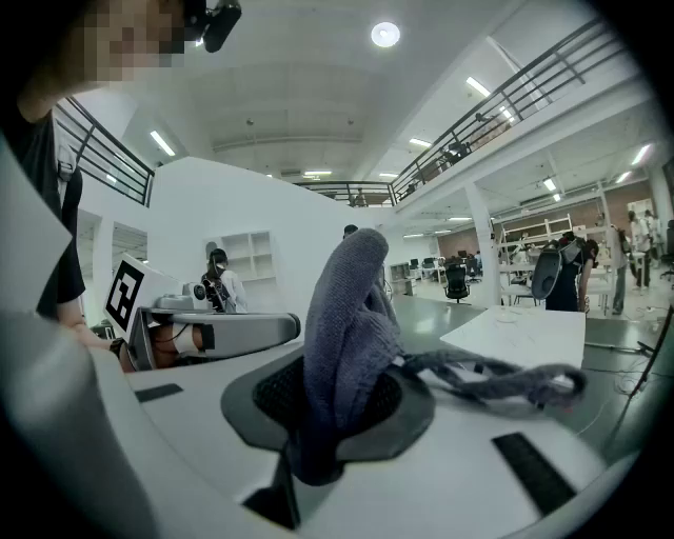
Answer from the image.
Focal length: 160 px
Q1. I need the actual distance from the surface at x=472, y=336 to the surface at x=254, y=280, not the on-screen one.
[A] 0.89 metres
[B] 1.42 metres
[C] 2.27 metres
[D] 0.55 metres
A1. C

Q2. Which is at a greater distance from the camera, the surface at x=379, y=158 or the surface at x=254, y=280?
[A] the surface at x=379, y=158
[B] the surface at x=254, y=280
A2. A

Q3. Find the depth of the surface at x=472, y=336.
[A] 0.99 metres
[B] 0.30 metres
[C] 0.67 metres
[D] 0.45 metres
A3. C

